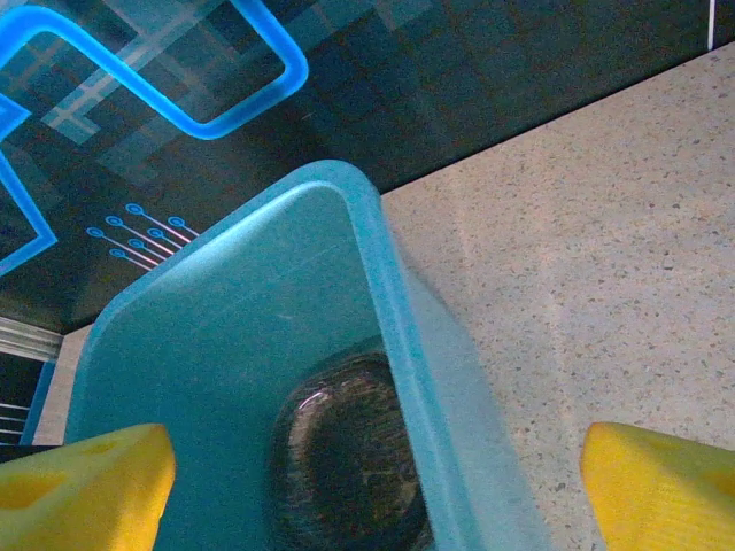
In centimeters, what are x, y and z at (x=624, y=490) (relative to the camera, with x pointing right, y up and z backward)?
(4.5, -3.7, -7.9)

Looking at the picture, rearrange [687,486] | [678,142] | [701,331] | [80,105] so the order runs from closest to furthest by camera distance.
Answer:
1. [687,486]
2. [701,331]
3. [678,142]
4. [80,105]

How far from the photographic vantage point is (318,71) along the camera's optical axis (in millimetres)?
341

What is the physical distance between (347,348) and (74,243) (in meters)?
0.379

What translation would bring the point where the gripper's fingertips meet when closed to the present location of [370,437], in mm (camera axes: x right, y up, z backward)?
(0, -83, -240)

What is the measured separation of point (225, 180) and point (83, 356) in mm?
228

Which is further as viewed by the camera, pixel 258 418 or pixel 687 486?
pixel 258 418

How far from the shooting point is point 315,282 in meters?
0.297

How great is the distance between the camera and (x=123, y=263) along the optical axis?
562 mm

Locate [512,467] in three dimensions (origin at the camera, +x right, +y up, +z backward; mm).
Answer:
(94, -123, -292)

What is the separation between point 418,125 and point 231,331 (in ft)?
0.758

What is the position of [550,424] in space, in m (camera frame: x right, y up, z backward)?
(0.119, -0.094, -0.292)

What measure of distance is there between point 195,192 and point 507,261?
1.016 ft

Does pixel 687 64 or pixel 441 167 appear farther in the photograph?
pixel 441 167

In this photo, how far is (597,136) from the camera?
1.163 feet

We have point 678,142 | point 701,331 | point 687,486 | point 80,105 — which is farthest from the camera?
point 80,105

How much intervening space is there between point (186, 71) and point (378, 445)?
315mm

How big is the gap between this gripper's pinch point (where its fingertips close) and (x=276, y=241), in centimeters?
18.5

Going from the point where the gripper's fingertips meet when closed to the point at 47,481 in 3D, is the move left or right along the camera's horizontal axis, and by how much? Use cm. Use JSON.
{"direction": "left", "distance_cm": 5.2}

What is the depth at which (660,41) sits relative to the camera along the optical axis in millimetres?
327

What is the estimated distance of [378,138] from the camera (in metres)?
0.399

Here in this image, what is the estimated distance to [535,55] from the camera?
33.3 cm

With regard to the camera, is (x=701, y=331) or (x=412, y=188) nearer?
(x=701, y=331)

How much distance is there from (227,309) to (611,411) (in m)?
0.253

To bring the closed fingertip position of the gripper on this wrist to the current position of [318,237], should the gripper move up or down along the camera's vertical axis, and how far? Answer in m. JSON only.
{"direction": "up", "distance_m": 0.060}

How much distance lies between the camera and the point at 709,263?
27.9 cm

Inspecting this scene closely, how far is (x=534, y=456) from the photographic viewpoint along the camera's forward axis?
28.9cm
